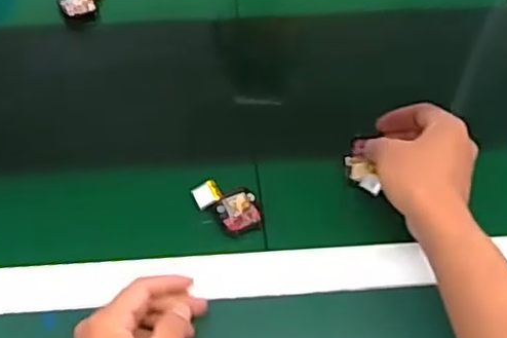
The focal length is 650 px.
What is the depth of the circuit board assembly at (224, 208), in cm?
56.4
